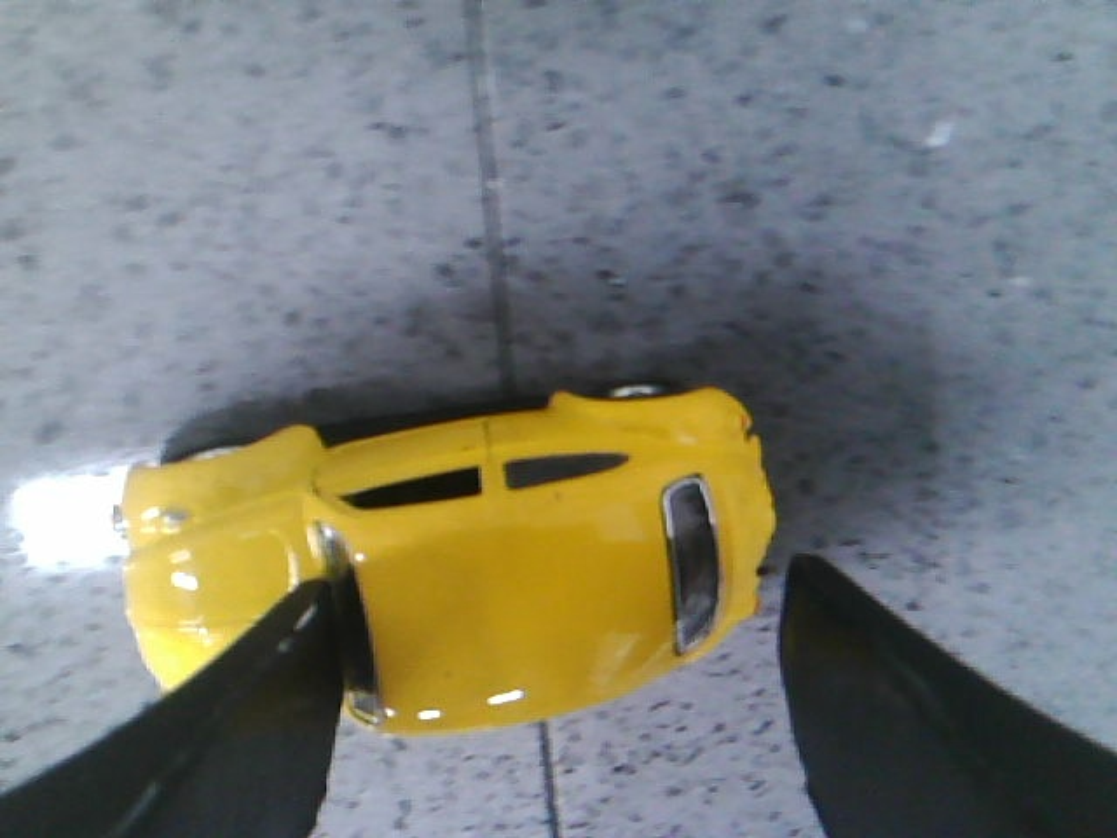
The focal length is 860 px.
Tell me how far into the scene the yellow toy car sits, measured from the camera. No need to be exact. Approx. 112 millimetres.
